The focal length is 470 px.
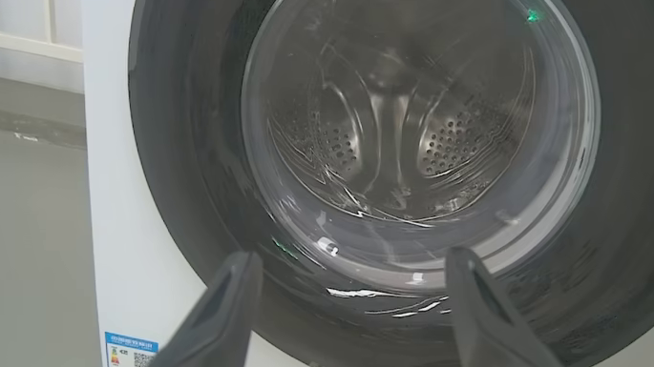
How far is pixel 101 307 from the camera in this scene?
0.572 m

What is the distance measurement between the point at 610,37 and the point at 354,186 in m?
0.273

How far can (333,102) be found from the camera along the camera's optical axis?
472 mm

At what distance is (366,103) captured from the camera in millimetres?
469

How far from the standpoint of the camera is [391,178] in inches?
19.58

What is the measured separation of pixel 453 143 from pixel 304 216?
0.570 feet

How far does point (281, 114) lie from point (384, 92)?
0.346 ft

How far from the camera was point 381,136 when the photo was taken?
48.1 centimetres

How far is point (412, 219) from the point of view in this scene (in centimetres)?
50.4

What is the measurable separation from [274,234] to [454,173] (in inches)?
7.73

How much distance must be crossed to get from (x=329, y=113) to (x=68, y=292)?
2.043 ft

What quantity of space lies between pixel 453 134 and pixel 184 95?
25.9 cm

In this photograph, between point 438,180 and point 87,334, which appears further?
point 87,334

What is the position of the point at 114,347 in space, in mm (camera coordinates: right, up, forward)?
(-270, -210, 599)

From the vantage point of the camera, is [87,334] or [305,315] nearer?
[305,315]

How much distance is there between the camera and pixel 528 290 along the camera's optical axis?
0.439 m

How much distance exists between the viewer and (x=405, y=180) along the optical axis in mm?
495

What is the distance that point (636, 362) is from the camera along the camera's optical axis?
0.886 m

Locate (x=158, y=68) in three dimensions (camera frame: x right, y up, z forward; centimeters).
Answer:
(-14.3, 9.7, 40.1)

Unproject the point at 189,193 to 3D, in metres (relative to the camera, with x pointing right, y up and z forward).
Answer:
(-0.131, -0.010, 0.452)
